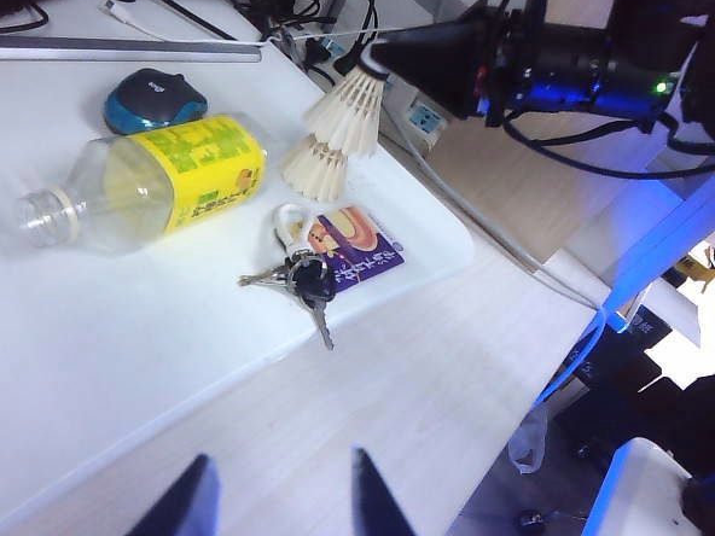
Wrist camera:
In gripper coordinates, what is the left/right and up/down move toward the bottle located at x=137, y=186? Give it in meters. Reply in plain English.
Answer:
The in-plane displacement from the gripper axis to the bottle located at x=137, y=186 amounts to 0.106 m left and 0.040 m down.
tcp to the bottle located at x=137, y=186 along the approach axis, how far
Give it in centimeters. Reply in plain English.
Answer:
The fingertips would draw even with the bottle located at x=137, y=186 after a forward move of 22.1 cm.
